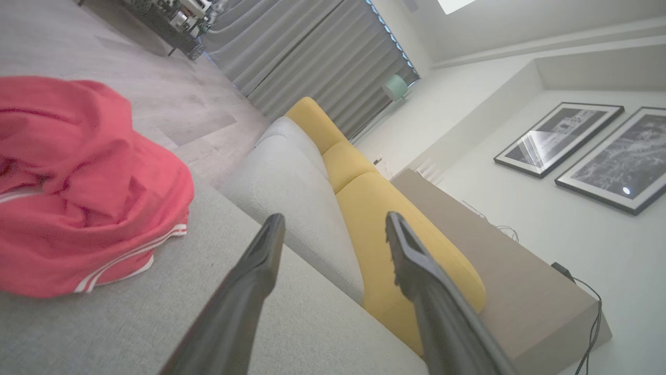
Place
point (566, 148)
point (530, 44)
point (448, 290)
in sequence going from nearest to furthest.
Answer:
point (448, 290)
point (566, 148)
point (530, 44)

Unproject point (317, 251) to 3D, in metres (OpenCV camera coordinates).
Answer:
(-0.039, 0.211, 0.751)

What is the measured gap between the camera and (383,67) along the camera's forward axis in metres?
3.45

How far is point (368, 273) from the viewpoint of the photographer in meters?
0.96

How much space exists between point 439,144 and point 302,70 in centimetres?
214.6

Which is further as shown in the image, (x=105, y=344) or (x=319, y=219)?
(x=319, y=219)

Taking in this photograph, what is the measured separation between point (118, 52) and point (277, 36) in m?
2.18

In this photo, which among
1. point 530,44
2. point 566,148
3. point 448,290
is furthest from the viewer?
point 530,44

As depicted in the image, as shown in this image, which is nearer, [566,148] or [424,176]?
[566,148]

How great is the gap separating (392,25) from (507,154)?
2419 mm

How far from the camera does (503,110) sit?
1.98m

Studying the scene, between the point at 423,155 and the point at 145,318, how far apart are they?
2025mm

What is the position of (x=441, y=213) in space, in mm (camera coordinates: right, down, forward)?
(619, 190, 1409)

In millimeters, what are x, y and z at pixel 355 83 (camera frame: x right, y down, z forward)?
(344, -1316, 3464)

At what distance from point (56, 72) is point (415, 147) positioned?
6.971 feet

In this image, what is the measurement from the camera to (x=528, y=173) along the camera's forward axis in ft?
4.82

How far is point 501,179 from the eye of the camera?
5.170 feet

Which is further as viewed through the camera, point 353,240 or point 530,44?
point 530,44

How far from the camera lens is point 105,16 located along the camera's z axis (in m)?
1.48

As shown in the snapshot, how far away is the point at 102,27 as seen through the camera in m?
1.36

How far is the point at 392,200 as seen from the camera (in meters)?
1.27

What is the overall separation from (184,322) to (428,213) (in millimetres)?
1426

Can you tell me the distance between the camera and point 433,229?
3.228 feet
